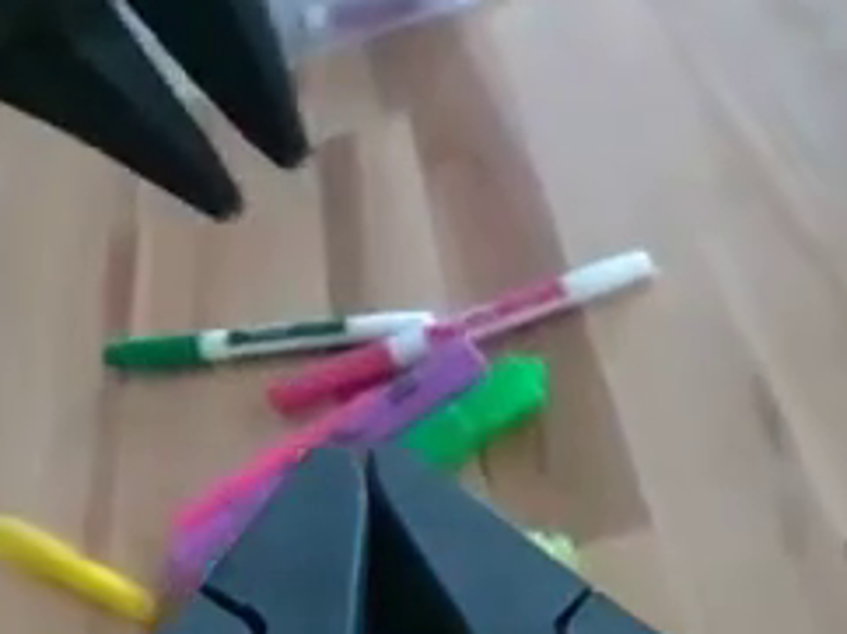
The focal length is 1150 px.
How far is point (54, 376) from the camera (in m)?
0.475
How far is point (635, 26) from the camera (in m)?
0.464
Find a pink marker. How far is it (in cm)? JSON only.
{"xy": [393, 404], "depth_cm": 36.5}
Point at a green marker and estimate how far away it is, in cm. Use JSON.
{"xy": [166, 352], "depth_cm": 44.4}
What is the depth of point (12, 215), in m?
0.576
